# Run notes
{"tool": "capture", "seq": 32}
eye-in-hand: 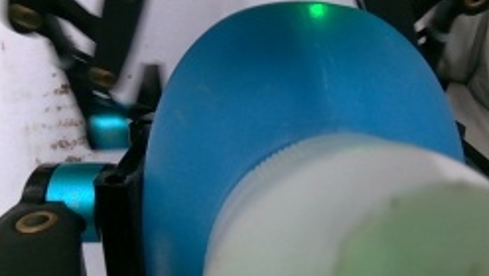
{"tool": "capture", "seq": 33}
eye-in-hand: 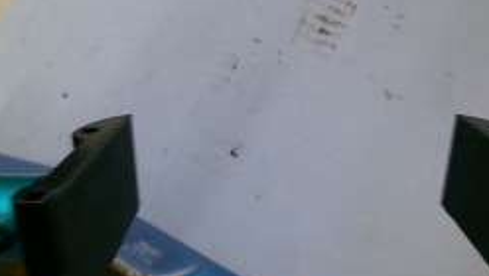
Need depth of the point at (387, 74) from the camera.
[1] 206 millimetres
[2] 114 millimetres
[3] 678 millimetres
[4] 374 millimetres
4
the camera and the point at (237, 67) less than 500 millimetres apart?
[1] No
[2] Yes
2
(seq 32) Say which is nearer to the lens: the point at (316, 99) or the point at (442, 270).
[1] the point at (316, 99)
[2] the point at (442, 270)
2
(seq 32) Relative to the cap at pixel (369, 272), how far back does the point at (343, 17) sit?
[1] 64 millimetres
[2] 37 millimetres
2
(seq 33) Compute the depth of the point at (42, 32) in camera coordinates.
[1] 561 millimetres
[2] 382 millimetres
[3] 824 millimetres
2
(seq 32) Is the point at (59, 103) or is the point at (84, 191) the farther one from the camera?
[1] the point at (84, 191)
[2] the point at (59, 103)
2
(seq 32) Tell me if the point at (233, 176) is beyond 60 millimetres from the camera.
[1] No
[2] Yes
2
